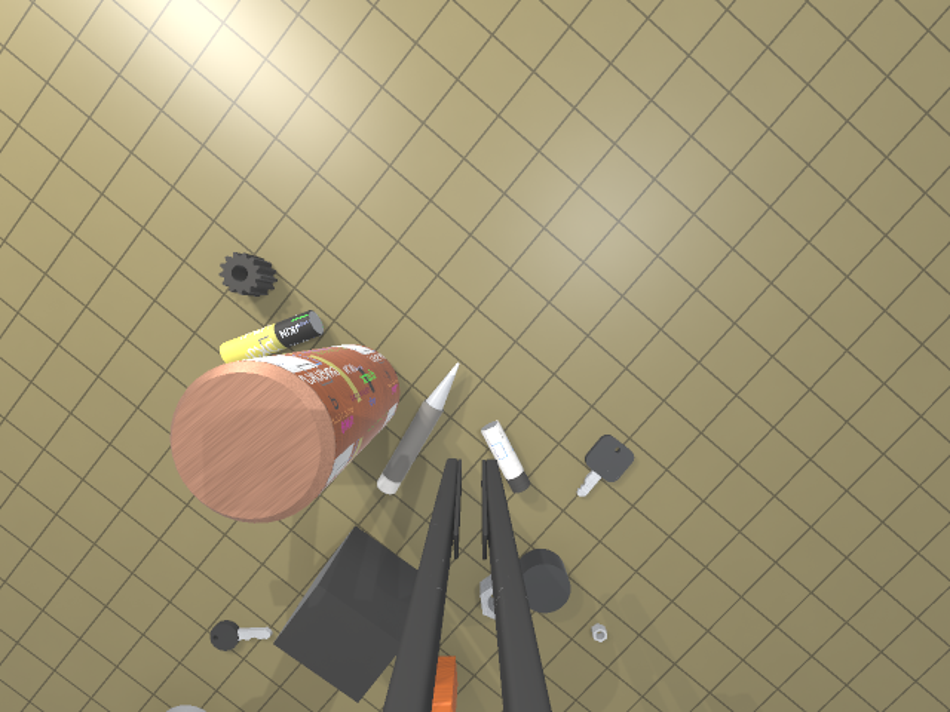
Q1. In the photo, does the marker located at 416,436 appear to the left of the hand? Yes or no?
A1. Yes

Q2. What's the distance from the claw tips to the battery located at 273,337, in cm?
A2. Distance is 17.6 cm.

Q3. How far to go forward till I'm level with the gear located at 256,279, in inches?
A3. 5.1 in more.

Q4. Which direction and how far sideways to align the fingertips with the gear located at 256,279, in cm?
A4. Estimate: 14.2 cm left.

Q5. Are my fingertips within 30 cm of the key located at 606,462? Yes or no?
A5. Yes

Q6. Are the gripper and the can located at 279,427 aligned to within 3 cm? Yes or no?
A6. No

